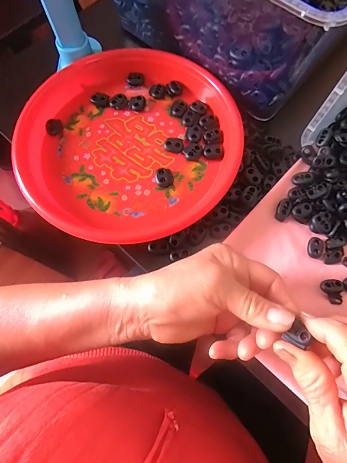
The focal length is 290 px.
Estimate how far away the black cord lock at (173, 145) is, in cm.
32.6
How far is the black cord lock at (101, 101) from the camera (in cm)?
34.6
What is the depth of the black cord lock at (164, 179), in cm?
31.4
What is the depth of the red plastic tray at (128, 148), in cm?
32.0
